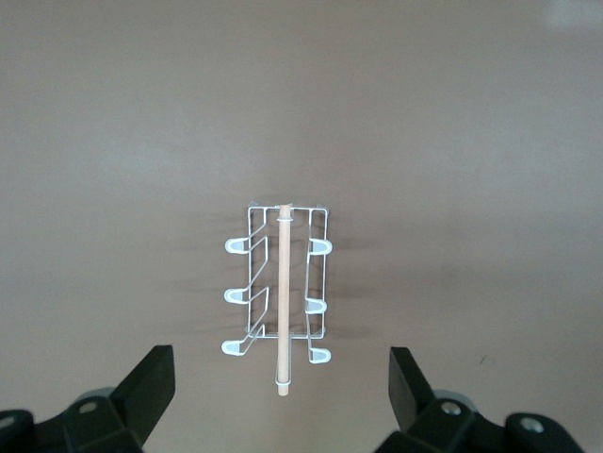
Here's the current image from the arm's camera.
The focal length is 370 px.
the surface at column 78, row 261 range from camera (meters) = 0.628
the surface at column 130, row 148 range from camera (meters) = 0.606
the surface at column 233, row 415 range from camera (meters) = 0.669
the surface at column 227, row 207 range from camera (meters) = 0.621
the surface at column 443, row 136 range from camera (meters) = 0.612
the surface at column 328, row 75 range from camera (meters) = 0.597
